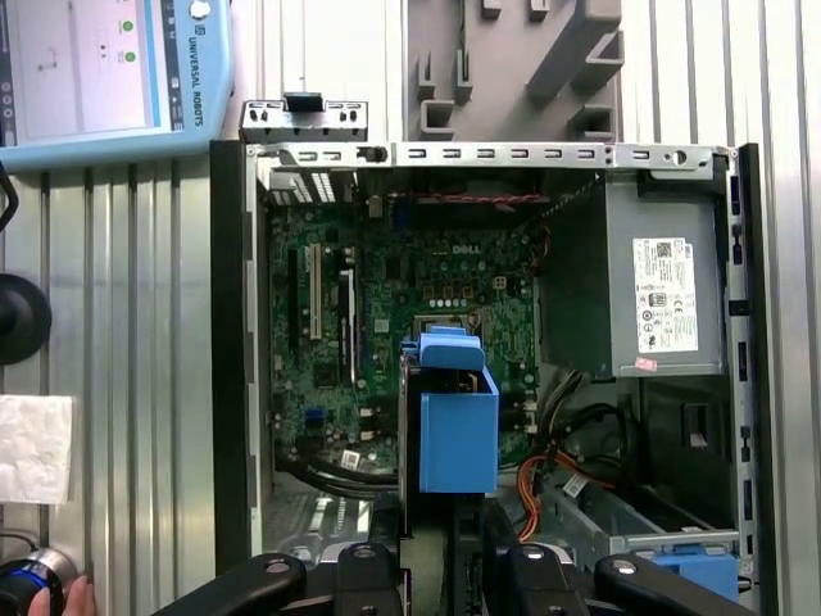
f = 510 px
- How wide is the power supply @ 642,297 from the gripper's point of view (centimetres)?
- About 15 centimeters, judging by the image.
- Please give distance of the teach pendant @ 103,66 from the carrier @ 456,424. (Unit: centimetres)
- They're about 50 centimeters apart.
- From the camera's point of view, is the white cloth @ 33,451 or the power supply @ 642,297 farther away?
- The more distant is the white cloth.
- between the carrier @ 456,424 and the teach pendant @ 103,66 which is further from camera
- The teach pendant is farther.
